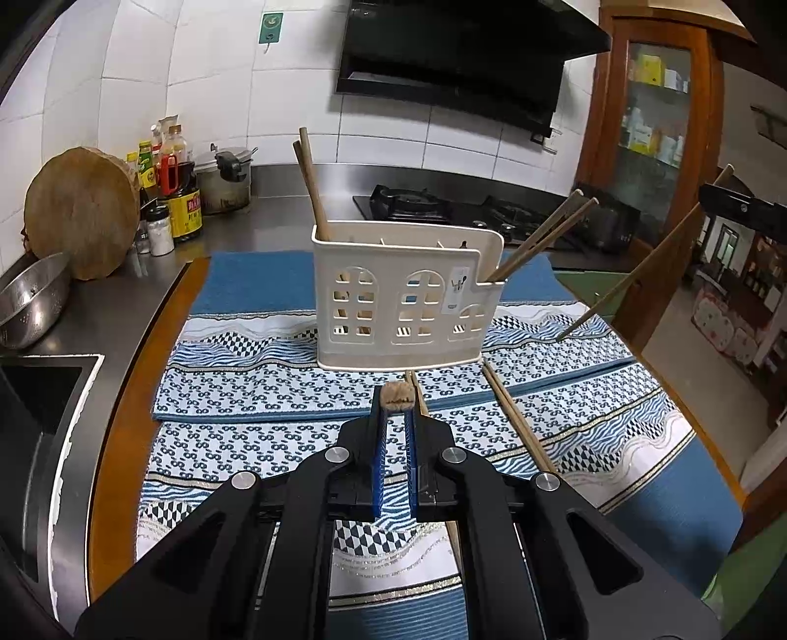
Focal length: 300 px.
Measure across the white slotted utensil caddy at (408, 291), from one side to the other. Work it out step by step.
Physical span ≈ 15.4 cm
Edge pixels: (408, 223), (408, 368)
Apparent span = 368 - 223 = 145 px
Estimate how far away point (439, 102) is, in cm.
87.6
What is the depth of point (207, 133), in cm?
75.0
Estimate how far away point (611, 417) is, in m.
0.297
